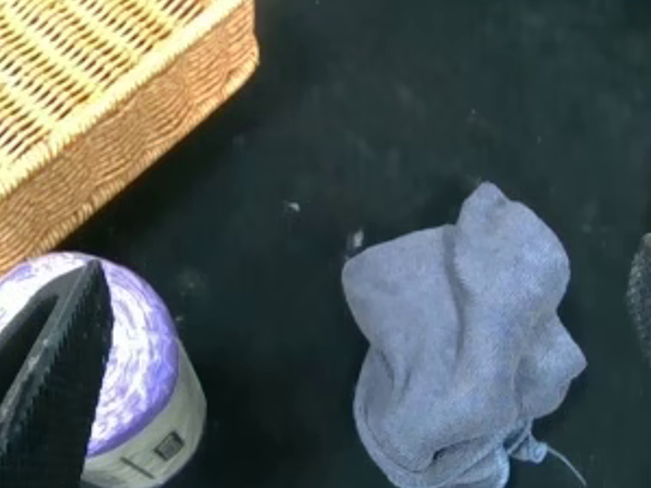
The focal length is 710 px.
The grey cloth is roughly 9.5 cm across.
